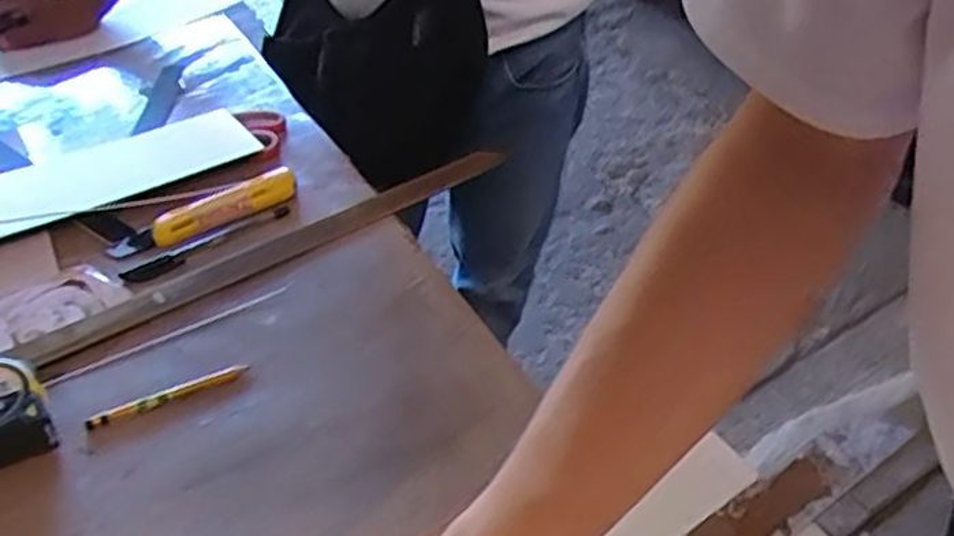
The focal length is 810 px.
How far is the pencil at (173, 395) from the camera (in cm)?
54.9
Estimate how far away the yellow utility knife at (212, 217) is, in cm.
68.1
